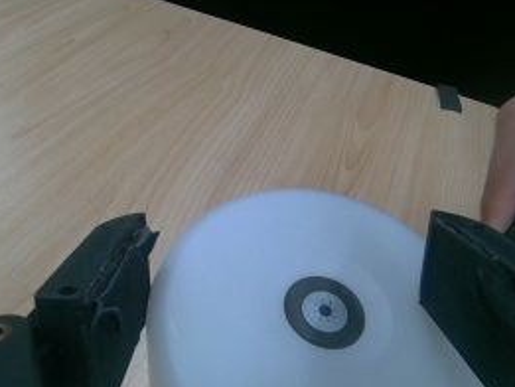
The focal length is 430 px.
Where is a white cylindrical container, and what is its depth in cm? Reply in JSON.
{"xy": [306, 362], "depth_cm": 7.8}
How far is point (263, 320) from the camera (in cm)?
8.2
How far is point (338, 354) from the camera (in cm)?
8.0
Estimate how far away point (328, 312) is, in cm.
8.5
